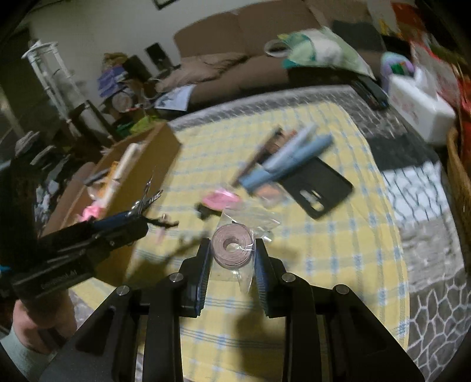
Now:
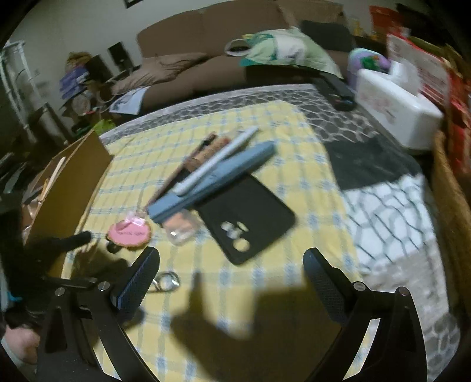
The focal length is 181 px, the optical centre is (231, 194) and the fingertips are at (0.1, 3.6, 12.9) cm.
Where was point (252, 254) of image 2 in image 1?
[325, 211]
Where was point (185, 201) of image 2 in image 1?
[276, 176]
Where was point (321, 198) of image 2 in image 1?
[368, 176]
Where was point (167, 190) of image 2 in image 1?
[248, 169]
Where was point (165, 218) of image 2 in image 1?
[257, 188]
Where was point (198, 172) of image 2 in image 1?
[280, 155]
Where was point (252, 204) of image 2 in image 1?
[321, 179]
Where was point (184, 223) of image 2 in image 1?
[274, 191]
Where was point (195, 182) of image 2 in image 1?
[280, 162]
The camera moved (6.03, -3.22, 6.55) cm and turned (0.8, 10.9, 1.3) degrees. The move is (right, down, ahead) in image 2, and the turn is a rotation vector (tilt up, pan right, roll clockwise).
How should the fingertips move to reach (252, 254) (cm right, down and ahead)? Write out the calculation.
Same point in image 1: (325, 211)
Lens distortion: large, but it mostly cancels out here
With the camera's turn undone = (325, 211) rotated by (-0.8, -10.9, -1.3) degrees = (285, 211)
Parallax in y = 211 - 254 = -43 px
Pixels from centre = 211 - 194 = 17 px
Depth = (focal length × move down - pixels from centre × move ahead) / parallax = (181 × (-3.22) - 17 × 6.55) / (-43) = (-582.82 - 111.35) / (-43) = -694.17 / (-43) = 16.1 cm
Right of the camera ≈ 2.0 cm
Down from the camera ≈ 5.5 cm
From the fingertips = (right, down, depth) - fingertips = (2.0, 5.5, 16.1) - (0.1, 3.6, 12.9) = (1.9, 1.9, 3.2) cm
If I closed now, would that point be between the fingertips? no
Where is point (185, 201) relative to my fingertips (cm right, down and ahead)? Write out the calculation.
Same point in image 1: (276, 176)
Lens distortion: small
With the camera's turn undone = (276, 176) rotated by (-0.8, -10.9, -1.3) degrees = (240, 178)
Parallax in x = 240 - 185 = 55 px
Pixels from centre = 240 - 231 = 9 px
Depth = (focal length × move right - pixels from centre × move ahead) / parallax = (181 × 6.03 - 9 × 6.55) / 55 = (1091.43 - 58.95) / 55 = 1032.48 / 55 = 18.8 cm
Right of the camera = (x - centre x) × depth / focal length = (185 - 231) × 18.8 / 181 = -4.8 cm
Down from the camera = (y - centre y) × depth / focal length = (201 - 194) × 18.8 / 181 = 0.7 cm
From the fingertips = (right, down, depth) - fingertips = (-4.8, 0.7, 18.8) - (0.1, 3.6, 12.9) = (-4.9, -2.9, 5.9) cm
If I closed now, would that point be between the fingertips? no
